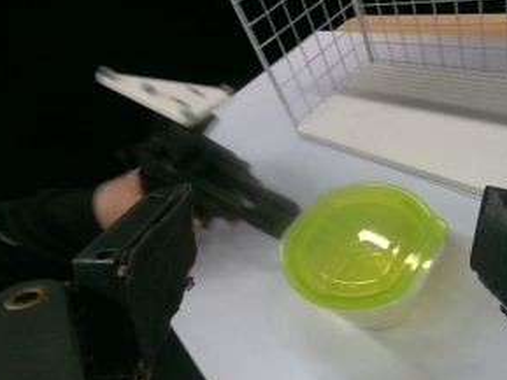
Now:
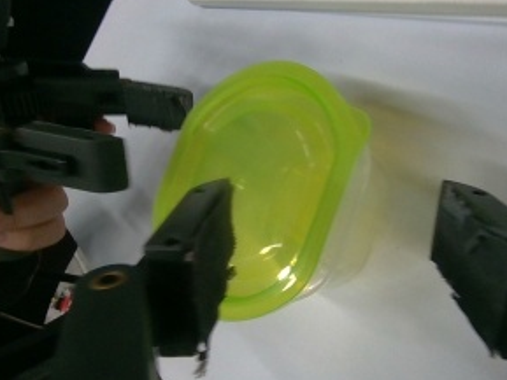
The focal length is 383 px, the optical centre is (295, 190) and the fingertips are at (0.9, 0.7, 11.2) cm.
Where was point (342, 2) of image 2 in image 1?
[413, 168]
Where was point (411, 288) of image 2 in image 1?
[437, 339]
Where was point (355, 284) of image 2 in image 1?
[395, 331]
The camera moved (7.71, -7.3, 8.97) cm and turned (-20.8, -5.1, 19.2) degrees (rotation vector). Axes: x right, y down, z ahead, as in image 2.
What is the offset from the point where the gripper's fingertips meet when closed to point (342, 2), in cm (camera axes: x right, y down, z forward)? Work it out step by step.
Same point in image 1: (413, 168)
Lens distortion: small
Corrected for the turn = (413, 168) rotated by (20.8, 5.1, -19.2) degrees = (426, -34)
Disparity in x = 426 − 342 = 84 px
Pixels from centre = 426 − 295 = 131 px
Depth = (focal length × move right − pixels from centre × move ahead) / disparity = (383 × 7.71 − 131 × 8.97) / 84 = (2952.93 − 1175.07) / 84 = 1777.86 / 84 = 21.2 cm
Right of the camera = (x − centre x) × depth / focal length = (342 − 295) × 21.2 / 383 = 2.6 cm
Down from the camera = (y − centre y) × depth / focal length = (2 − 190) × 21.2 / 383 = -10.4 cm
From the fingertips = (right, down, depth) − fingertips = (2.6, -10.4, 21.2) − (0.9, 0.7, 11.2) = (1.7, -11.1, 10.0) cm
Between the fingers? no
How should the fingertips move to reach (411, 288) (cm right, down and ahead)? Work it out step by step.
Same point in image 1: (437, 339)
Lens distortion: small
Corrected for the turn = (437, 339) rotated by (20.8, 5.1, -19.2) degrees = (487, 139)
Disparity in y = 139 − 288 = -149 px
Pixels from centre = 139 − 190 = -51 px
Depth = (focal length × move down − pixels from centre × move ahead) / disparity = (383 × (-7.3) − (-51) × 8.97) / (-149) = (-2795.9 − (-457.47)) / (-149) = -2338.43 / (-149) = 15.7 cm
Right of the camera = (x − centre x) × depth / focal length = (411 − 295) × 15.7 / 383 = 4.8 cm
Down from the camera = (y − centre y) × depth / focal length = (288 − 190) × 15.7 / 383 = 4.0 cm
From the fingertips = (right, down, depth) − fingertips = (4.8, 4.0, 15.7) − (0.9, 0.7, 11.2) = (3.9, 3.3, 4.5) cm
Between the fingers? no
